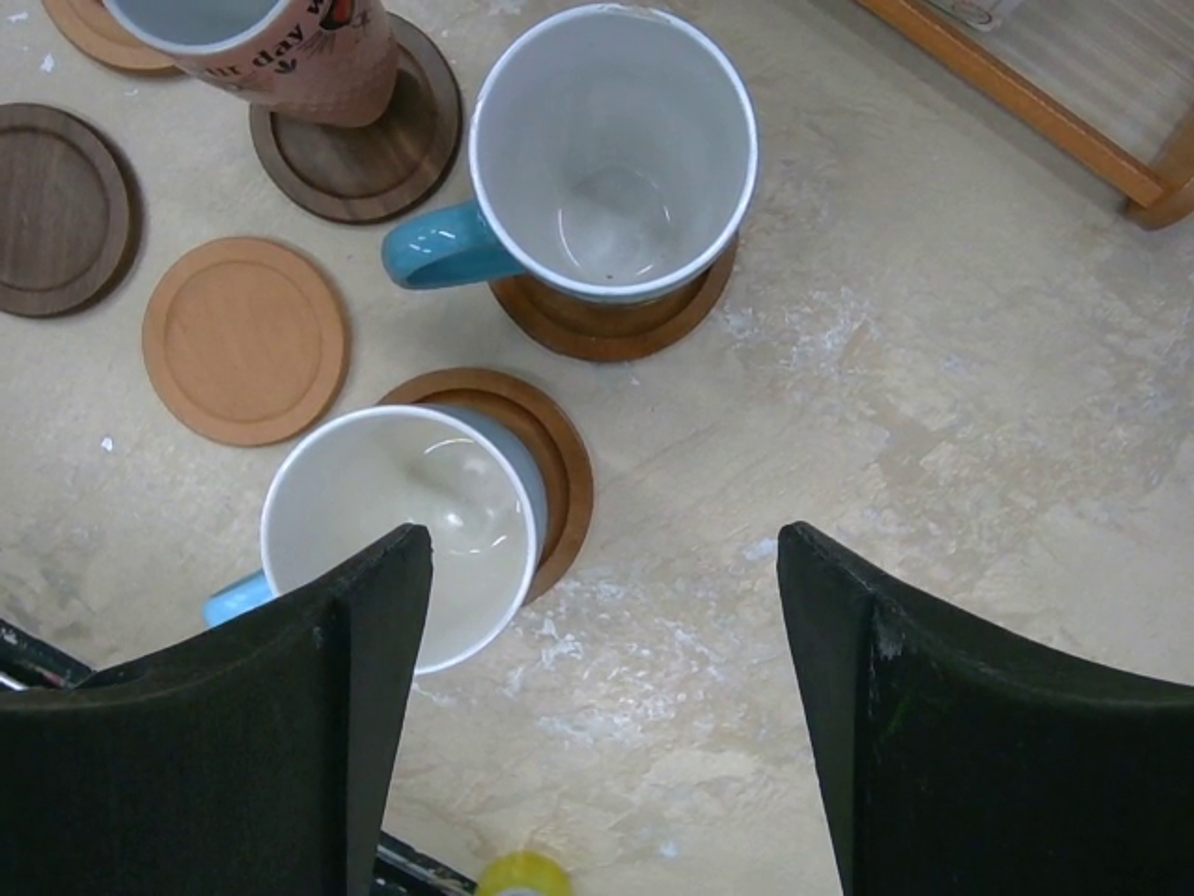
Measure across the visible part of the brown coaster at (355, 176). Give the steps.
Real span: about 8.8 cm
Edge pixels: (282, 192), (454, 76)
Span in pixels = sqrt((454 - 282)^2 + (192 - 76)^2) = 207 px
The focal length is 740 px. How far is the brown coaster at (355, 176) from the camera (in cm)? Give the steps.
Depth = focal length * real span / span in pixels = 740 * 8.8 / 207 = 31.5 cm
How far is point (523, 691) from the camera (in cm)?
33.7
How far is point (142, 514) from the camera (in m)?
0.330
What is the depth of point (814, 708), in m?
0.124
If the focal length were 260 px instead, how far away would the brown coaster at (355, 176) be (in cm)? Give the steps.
Depth = focal length * real span / span in pixels = 260 * 8.8 / 207 = 11.1 cm
